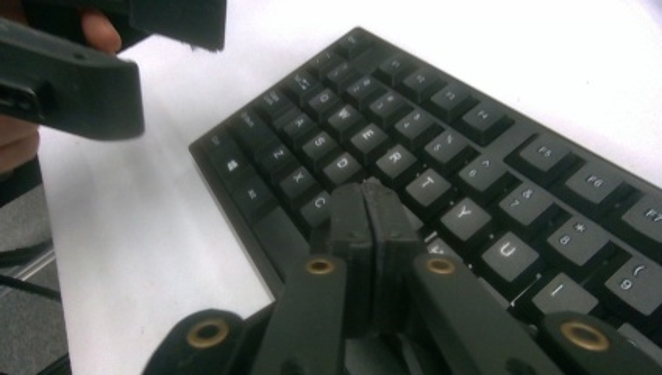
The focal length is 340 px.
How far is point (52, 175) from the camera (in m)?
0.235
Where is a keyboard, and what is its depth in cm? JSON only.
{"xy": [522, 207], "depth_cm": 11.9}
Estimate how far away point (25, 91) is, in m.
0.079
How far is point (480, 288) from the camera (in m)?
0.061
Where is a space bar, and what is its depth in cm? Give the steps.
Pixel: (283, 242)
Edge pixels: (266, 252), (298, 231)
Size in pixels = sqrt((298 - 266)^2 + (252 - 231)^2) = 38 px
Actual size: about 1.6 cm
Depth = focal length * actual size / size in pixels = 340 * 1.6 / 38 = 14.3 cm
